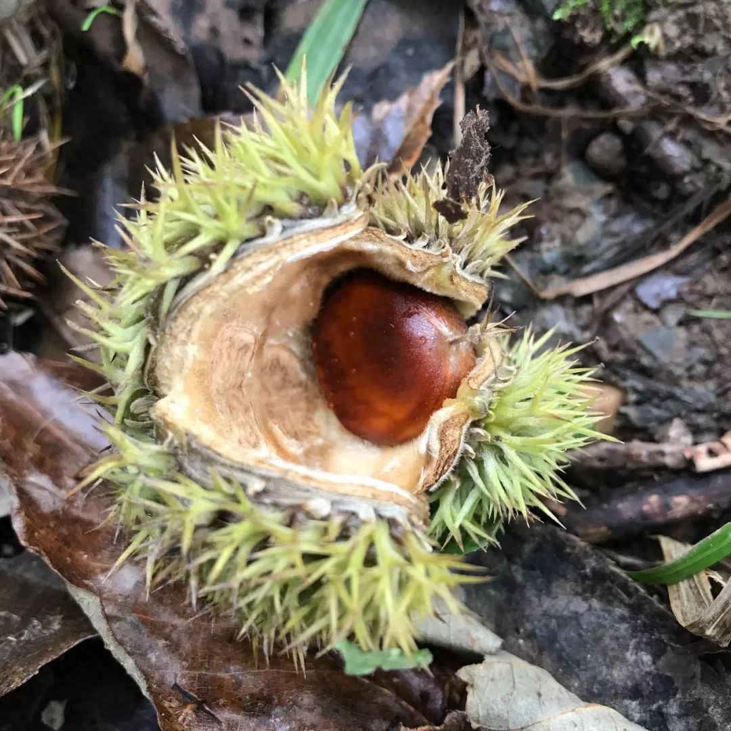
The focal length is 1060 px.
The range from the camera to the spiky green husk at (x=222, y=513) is 124 mm.
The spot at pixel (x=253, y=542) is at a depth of 123 mm.
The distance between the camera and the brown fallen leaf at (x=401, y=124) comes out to 174 mm.
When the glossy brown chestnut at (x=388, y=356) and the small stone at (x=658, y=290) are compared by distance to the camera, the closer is the glossy brown chestnut.
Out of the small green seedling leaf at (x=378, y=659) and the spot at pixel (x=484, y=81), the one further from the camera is the spot at pixel (x=484, y=81).
